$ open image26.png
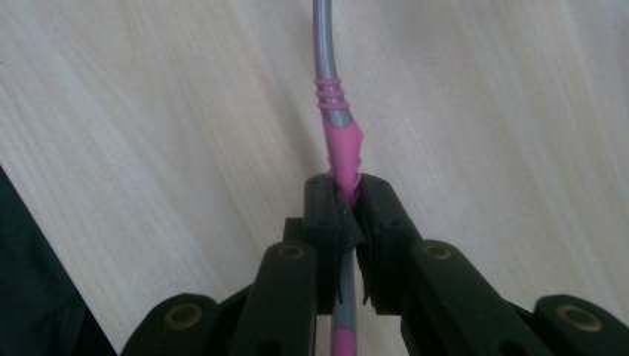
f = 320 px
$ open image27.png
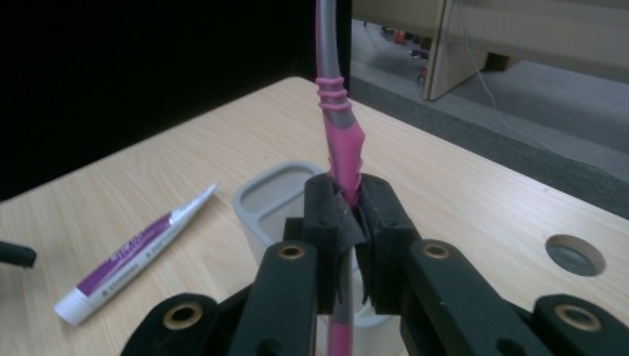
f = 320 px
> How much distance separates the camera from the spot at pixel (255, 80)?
roughly 0.972 m
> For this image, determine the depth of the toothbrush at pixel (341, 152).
roughly 0.094 m
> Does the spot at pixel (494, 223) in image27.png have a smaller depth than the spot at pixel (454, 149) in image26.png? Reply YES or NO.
NO
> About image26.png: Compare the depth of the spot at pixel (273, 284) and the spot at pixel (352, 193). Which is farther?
the spot at pixel (352, 193)
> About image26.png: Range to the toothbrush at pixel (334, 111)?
roughly 0.091 m
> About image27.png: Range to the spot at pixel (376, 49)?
roughly 2.279 m
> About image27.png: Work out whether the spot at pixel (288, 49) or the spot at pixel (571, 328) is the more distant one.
the spot at pixel (288, 49)
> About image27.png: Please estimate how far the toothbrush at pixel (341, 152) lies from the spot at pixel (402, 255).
roughly 0.034 m
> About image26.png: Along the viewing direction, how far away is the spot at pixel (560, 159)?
roughly 0.149 m
